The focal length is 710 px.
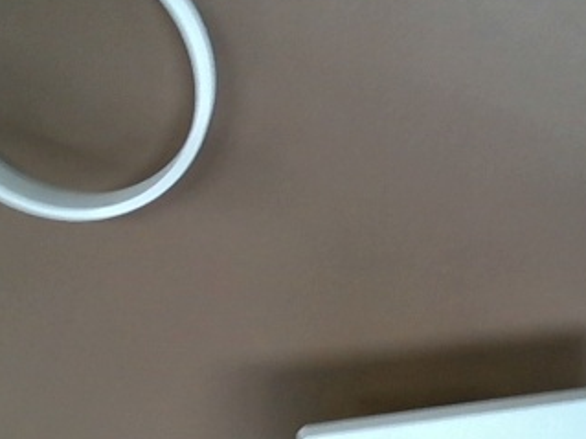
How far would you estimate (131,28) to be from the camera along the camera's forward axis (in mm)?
410

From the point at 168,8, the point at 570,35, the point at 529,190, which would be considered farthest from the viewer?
the point at 529,190

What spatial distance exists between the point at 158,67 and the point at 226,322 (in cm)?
17.3

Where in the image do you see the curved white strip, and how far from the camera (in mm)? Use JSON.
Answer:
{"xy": [177, 164], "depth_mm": 425}

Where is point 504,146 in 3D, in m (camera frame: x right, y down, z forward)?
(0.132, -0.046, 0.444)

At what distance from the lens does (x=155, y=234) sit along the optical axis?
0.46 meters

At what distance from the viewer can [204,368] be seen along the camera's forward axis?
1.634ft

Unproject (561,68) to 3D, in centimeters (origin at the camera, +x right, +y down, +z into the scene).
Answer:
(16.1, -9.0, 42.7)

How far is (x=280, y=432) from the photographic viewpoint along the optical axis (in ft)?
1.72

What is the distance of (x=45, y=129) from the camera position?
430 millimetres

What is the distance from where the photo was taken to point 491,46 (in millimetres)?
421

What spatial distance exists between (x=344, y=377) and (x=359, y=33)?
0.781 feet

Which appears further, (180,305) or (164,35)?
(180,305)

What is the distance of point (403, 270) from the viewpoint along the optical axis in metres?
0.47

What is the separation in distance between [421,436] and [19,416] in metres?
0.29

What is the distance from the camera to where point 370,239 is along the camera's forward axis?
46.5 cm

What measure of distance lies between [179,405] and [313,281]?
137mm

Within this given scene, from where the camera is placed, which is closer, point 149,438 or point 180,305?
point 180,305
